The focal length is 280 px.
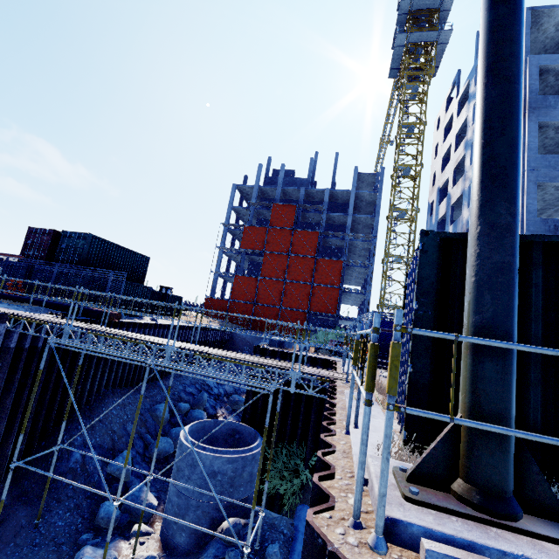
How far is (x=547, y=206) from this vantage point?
63.6 feet

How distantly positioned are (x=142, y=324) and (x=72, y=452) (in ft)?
23.0

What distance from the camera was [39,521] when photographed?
10039mm

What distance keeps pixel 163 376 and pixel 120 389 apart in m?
4.11

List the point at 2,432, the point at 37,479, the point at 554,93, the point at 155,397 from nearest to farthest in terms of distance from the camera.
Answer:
1. the point at 2,432
2. the point at 37,479
3. the point at 155,397
4. the point at 554,93

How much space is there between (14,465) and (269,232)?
3706 centimetres

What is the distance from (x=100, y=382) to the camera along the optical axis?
14.9 m

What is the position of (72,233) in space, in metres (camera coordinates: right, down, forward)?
(-14.20, -3.15, 19.22)

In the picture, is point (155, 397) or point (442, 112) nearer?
point (155, 397)

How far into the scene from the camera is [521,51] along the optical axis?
252cm

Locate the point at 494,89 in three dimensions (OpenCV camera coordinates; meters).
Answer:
(1.91, -1.69, 2.48)

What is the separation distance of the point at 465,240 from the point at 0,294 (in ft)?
68.3

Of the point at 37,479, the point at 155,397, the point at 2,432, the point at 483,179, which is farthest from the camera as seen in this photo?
the point at 155,397

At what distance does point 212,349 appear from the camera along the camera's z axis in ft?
30.9

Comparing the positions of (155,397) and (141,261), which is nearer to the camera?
(155,397)

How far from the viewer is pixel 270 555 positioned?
8.39m

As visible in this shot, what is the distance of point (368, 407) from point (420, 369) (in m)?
1.58

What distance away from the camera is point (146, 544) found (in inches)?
387

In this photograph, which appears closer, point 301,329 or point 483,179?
point 483,179

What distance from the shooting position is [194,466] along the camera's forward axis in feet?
32.6

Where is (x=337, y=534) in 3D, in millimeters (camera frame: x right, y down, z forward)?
(358, 1575, 1723)

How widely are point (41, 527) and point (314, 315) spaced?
34734 millimetres

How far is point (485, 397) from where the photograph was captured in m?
2.04
